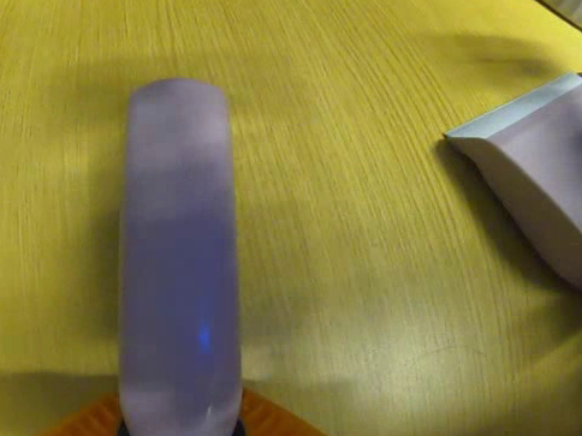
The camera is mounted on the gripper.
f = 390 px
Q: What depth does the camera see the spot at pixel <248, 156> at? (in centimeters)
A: approximately 16.9 cm
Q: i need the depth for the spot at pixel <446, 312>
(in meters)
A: approximately 0.161 m
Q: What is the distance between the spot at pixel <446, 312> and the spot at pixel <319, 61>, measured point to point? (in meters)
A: approximately 0.157 m
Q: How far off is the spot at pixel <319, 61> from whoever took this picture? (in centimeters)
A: approximately 19.9 cm
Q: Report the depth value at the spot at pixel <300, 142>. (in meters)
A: approximately 0.176 m
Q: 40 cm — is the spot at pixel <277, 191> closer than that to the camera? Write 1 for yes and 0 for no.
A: 1
